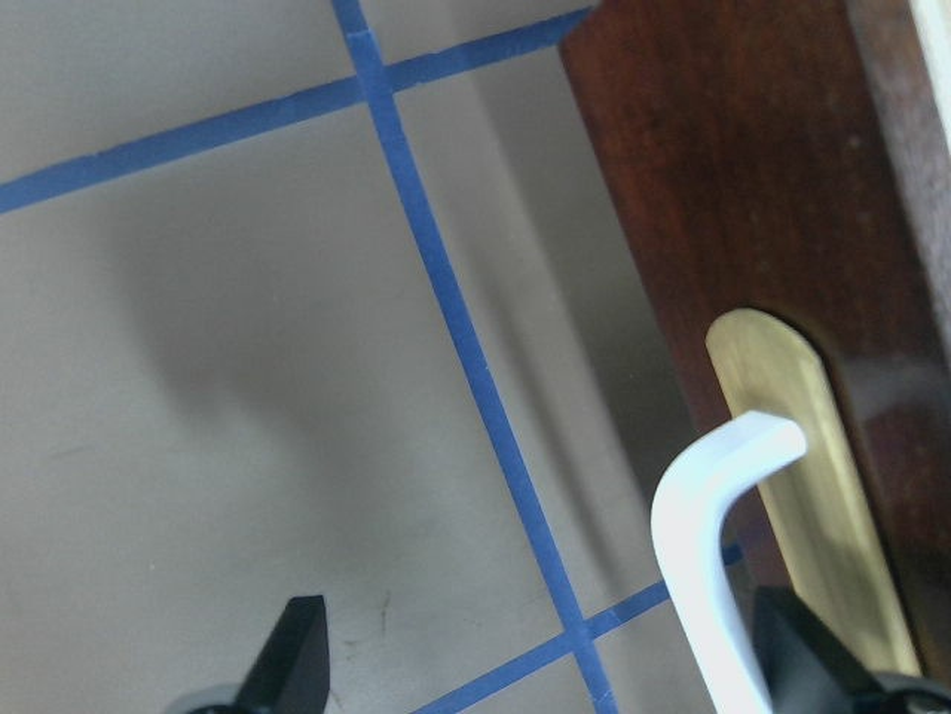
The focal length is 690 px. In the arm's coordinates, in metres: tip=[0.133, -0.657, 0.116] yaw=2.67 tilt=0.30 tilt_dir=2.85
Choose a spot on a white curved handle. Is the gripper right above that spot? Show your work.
White curved handle: pixel (754, 445)
Going straight down, the gripper lands at: (427, 489)
Error right in the picture ≈ 0.039 m
Error up in the picture ≈ 0.040 m
Picture right, in the arm's axes = (cos(yaw), sin(yaw)) = (cos(2.67), sin(2.67)) = (-0.891, 0.454)
Picture up, in the arm's axes = (-sin(yaw), cos(yaw)) = (-0.454, -0.891)
Move = error right · picture right + error up · picture up = 0.039 · (-0.891, 0.454) + 0.040 · (-0.454, -0.891) = (-0.053, -0.018) m
Goal = tip + move = (0.133, -0.657) + (-0.053, -0.018) = (0.080, -0.675) m
Length of the move = √((-0.053)² + (-0.018)²) = 0.056 m
Lined up (within 0.02 m)? 0.056 ≥ 0.02, so no
